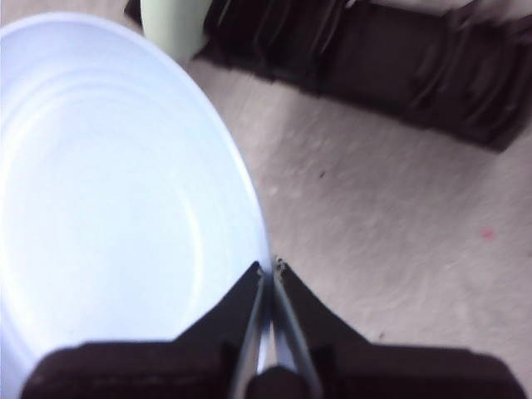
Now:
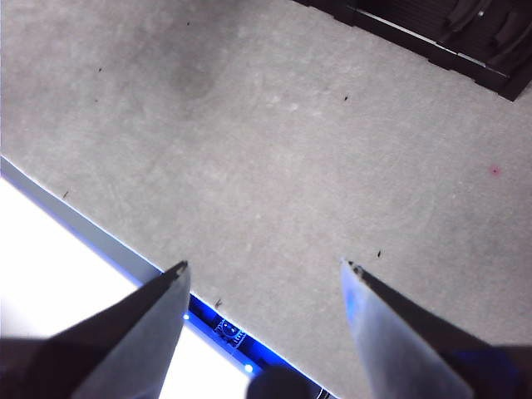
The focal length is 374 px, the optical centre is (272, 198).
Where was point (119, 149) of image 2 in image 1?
hidden
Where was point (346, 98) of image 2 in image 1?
[321, 175]
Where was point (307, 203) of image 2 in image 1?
hidden
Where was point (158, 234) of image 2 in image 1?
hidden
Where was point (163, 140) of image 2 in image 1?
hidden
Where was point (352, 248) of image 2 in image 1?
hidden
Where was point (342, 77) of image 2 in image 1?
[314, 154]
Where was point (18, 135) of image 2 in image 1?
hidden
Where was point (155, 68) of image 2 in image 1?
hidden
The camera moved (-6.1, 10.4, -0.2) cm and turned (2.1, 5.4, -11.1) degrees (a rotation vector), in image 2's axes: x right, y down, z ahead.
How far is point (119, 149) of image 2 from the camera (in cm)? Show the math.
Match in image 1: hidden, so can't triangulate
Estimated depth ~ 43.0 cm
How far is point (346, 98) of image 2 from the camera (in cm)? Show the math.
Match in image 1: (321, 175)
Lens distortion: small
Corrected for the turn = (321, 175) rotated by (-2.1, -5.4, 11.1) degrees = (288, 195)
Shift in y = 195 - 98 = 97 px
Pixels from centre = 195 - 198 = -3 px
Depth = (focal length * move down - pixels from centre * move ahead) / shift = (374 * 10.4 - (-3) * (-0.2)) / 97 = (3889.6 - 0.6) / 97 = 3889 / 97 = 40.1 cm
